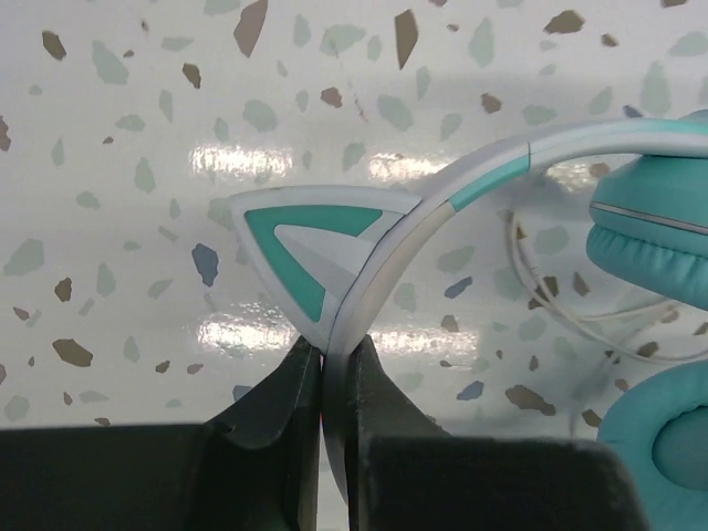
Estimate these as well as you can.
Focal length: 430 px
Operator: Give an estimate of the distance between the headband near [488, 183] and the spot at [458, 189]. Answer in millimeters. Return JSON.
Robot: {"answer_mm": 8}
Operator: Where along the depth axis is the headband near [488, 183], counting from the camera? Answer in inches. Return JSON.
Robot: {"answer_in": 4.3}
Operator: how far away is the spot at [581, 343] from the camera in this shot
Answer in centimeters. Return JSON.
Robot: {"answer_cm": 23.2}
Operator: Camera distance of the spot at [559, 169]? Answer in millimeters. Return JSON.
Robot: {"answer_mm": 219}
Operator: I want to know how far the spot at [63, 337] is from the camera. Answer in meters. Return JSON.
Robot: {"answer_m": 0.221}
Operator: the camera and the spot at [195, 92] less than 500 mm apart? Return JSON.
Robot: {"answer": true}
